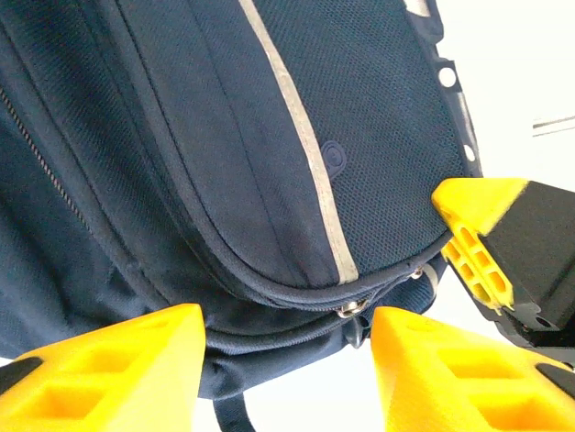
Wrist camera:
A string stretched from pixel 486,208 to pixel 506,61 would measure 59.8 cm.
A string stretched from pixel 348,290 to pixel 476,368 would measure 8.3 cm.
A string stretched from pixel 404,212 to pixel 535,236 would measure 5.5 cm.
